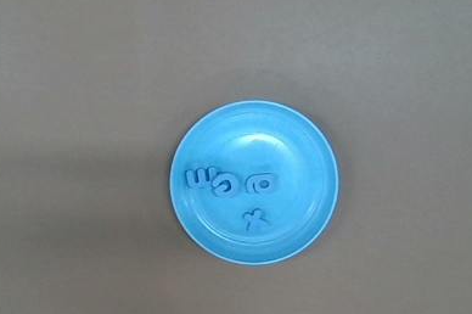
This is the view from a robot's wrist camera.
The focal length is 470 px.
Q1. Width across the blue plate, please. Give it in centimetres. Tell me briefly.
A1. I'd estimate 19.7 cm.

Q2. How far off is the blue plate from whoever took this picture, in centimetres? Tell me briefly.
A2. Looks like 57.5 cm.

